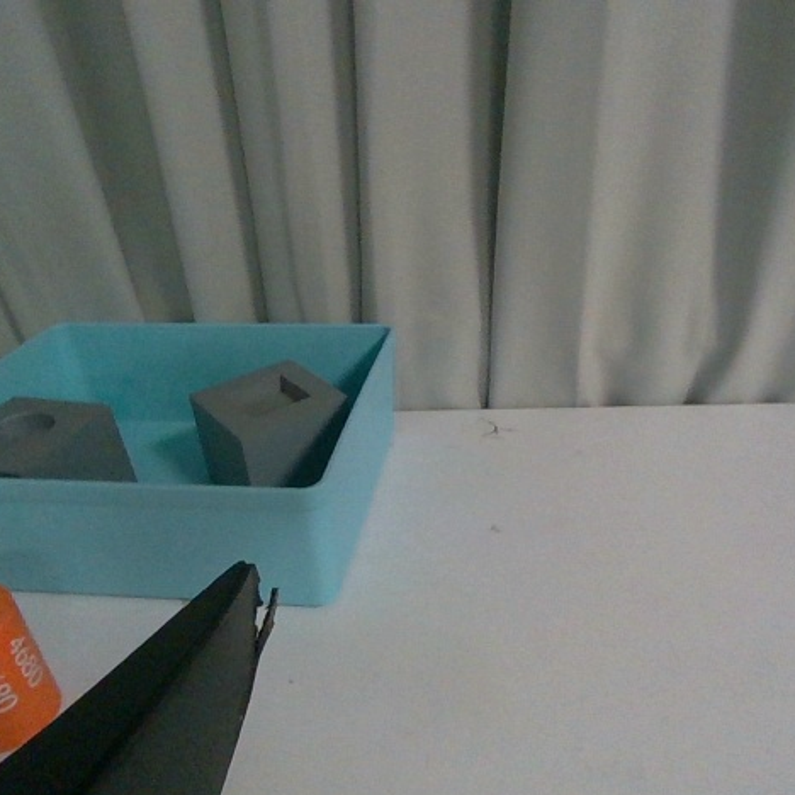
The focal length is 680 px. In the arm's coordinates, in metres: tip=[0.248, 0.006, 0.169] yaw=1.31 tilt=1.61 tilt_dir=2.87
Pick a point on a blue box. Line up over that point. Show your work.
Blue box: at (26, 547)
Spot straight below the gripper: below the image
Error right in the image ≈ -0.291 m
Error up in the image ≈ 0.270 m
Image right, in the arm's axes = (cos(yaw), sin(yaw)) = (cos(1.31), sin(1.31)) = (0.258, 0.966)
Image up, in the arm's axes = (-sin(yaw), cos(yaw)) = (-0.966, 0.258)
Move = error right × image right + error up × image up = -0.291 × (0.258, 0.966) + 0.270 × (-0.966, 0.258) = (-0.336, -0.211) m
New position = tip + move = (0.248, 0.006) + (-0.336, -0.211) = (-0.088, -0.205) m
Distance to move = √((-0.336)² + (-0.211)²) = 0.397 m
Already lined up (within 0.02 m)? 0.397 ≥ 0.02, so no
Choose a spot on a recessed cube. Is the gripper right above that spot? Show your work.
Recessed cube: at (264, 420)
Spot straight below the gripper: below the image
Error right in the image ≈ -0.146 m
Error up in the image ≈ 0.349 m
Image right, in the arm's axes = (cos(yaw), sin(yaw)) = (cos(1.31), sin(1.31)) = (0.258, 0.966)
Image up, in the arm's axes = (-sin(yaw), cos(yaw)) = (-0.966, 0.258)
Move = error right × image right + error up × image up = -0.146 × (0.258, 0.966) + 0.349 × (-0.966, 0.258) = (-0.375, -0.051) m
New position = tip + move = (0.248, 0.006) + (-0.375, -0.051) = (-0.127, -0.045) m
Distance to move = √((-0.375)² + (-0.051)²) = 0.378 m
Lined up (within 0.02 m)? 0.378 ≥ 0.02, so no
